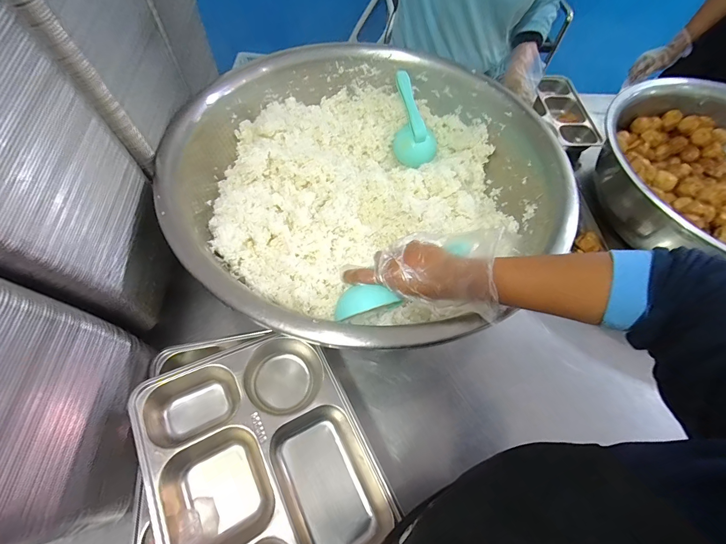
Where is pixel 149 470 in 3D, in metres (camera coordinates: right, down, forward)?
(-0.217, 0.201, 0.333)

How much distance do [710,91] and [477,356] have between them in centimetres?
105.1

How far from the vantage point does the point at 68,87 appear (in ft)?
1.149

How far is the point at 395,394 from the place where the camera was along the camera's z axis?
55.5 cm

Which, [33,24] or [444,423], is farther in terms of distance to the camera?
[444,423]

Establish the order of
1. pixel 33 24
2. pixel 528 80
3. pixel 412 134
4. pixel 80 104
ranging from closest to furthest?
pixel 33 24
pixel 80 104
pixel 412 134
pixel 528 80

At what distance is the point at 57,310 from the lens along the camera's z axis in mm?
341

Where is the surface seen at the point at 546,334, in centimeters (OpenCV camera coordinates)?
(32.9, 11.2, 59.0)

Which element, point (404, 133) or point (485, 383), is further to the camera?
point (404, 133)

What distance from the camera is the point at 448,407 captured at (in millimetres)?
548

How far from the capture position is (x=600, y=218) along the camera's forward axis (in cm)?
74.0

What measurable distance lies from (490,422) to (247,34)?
1047 mm

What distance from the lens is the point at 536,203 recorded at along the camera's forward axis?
0.571 meters

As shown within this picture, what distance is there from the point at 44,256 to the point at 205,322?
1.107 feet

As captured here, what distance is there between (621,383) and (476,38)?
80.6cm

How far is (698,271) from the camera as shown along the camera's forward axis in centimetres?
28.3

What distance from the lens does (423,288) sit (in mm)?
412

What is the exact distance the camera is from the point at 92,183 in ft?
1.303

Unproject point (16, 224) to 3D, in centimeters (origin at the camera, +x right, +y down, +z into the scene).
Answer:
(-31.8, -4.3, 30.1)

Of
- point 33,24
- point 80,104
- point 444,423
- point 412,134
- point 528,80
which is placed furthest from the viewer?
point 528,80

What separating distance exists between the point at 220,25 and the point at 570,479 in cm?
107.9

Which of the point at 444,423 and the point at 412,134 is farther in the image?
the point at 412,134

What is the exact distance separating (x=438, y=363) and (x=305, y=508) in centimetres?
30.1
